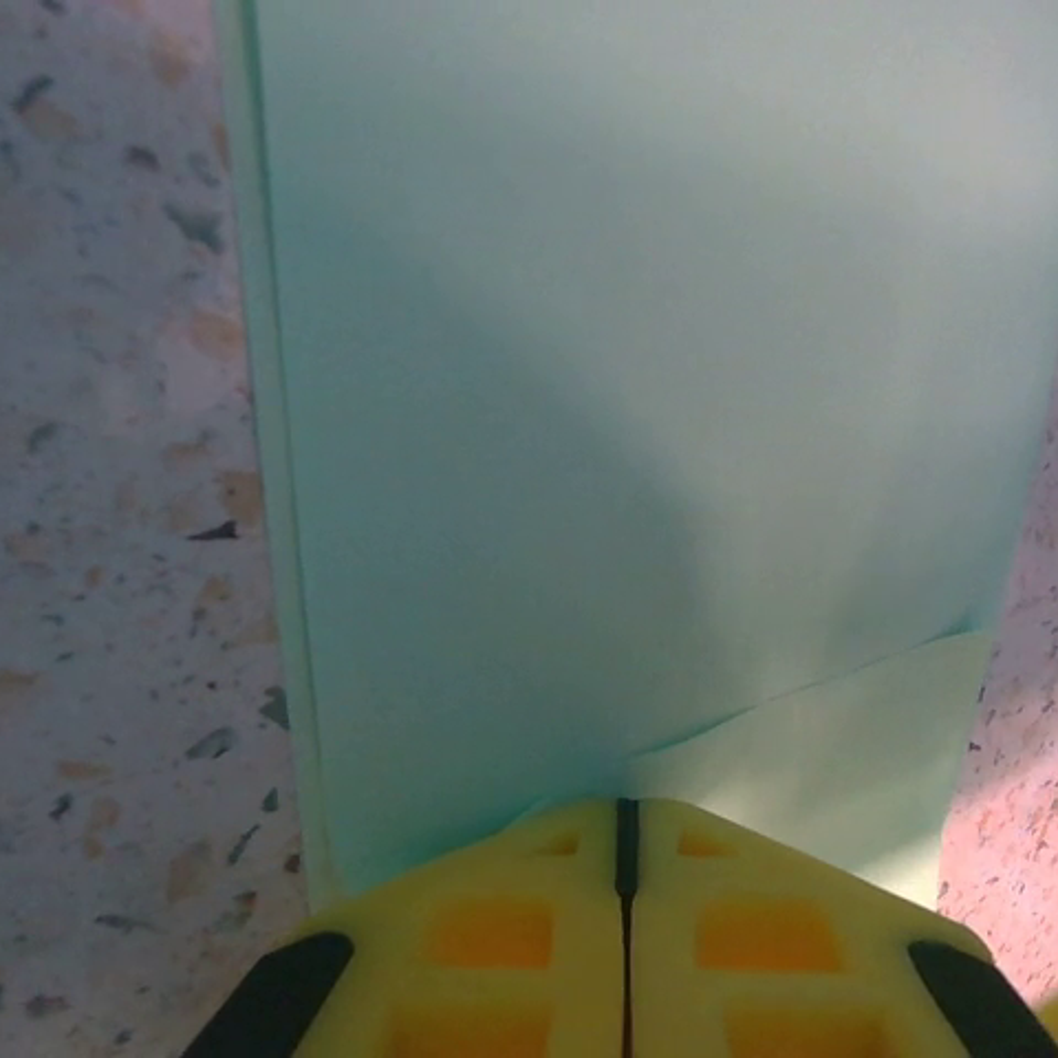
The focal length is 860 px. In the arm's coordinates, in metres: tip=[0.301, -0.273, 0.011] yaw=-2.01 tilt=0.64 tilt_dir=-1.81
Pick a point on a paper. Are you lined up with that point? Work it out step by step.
Paper: pixel (657, 314)
Spot straight below the gripper: (617, 831)
Offset right in the image ≈ 0.004 m
Offset up in the image ≈ 0.056 m
Image right, in the arm's axes = (cos(yaw), sin(yaw)) = (cos(-2.01), sin(-2.01)) = (-0.425, -0.905)
Image up, in the arm's axes = (-sin(yaw), cos(yaw)) = (0.905, -0.425)
Move = offset right × image right + offset up × image up = 0.004 × (-0.425, -0.905) + 0.056 × (0.905, -0.425) = (0.049, -0.027) m
Goal = tip + move = (0.301, -0.273) + (0.049, -0.027) = (0.350, -0.300) m
Distance to move = √(0.049² + (-0.027)²) = 0.056 m
Lined up (within 0.02 m)? 0.056 ≥ 0.02, so no
